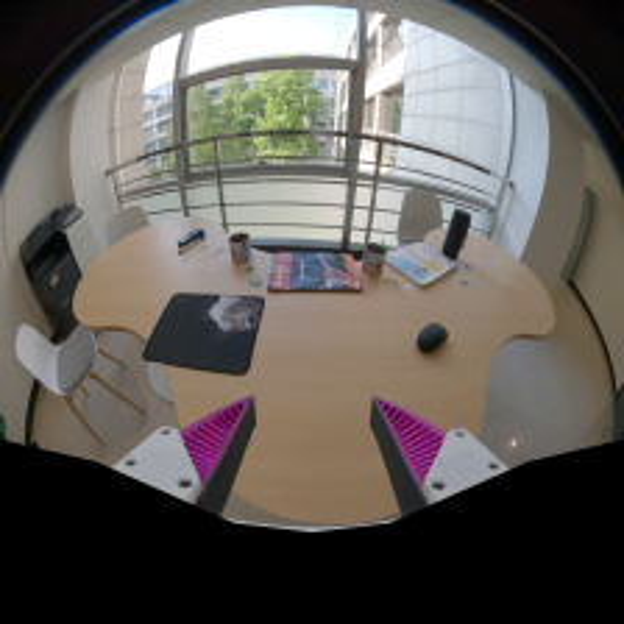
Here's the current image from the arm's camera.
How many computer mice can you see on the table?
One
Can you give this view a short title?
Curved desk by a bright window
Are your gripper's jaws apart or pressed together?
Apart
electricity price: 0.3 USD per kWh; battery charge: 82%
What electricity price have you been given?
The electricity price is 0.3 USD per kWh.
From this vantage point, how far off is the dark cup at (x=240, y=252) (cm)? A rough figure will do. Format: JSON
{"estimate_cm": 76}
